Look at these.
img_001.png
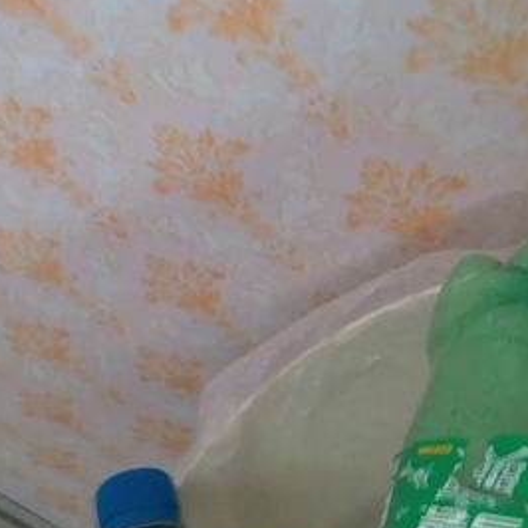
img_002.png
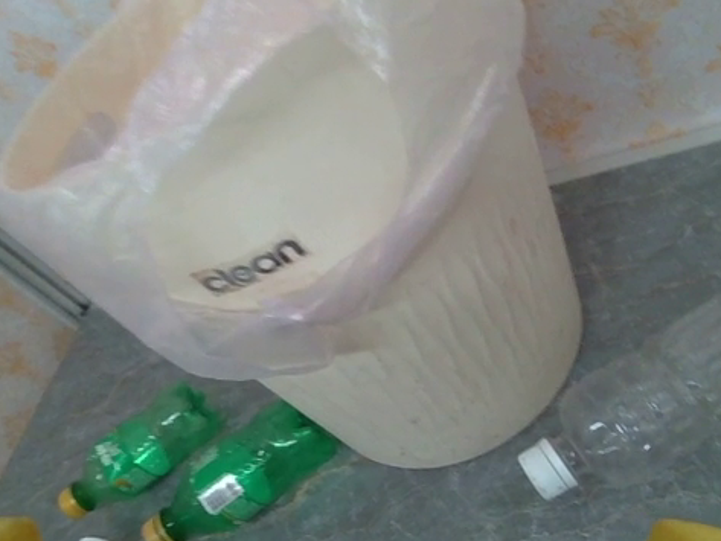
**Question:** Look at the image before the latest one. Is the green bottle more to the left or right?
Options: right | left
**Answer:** right

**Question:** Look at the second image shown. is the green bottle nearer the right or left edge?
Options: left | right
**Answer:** left

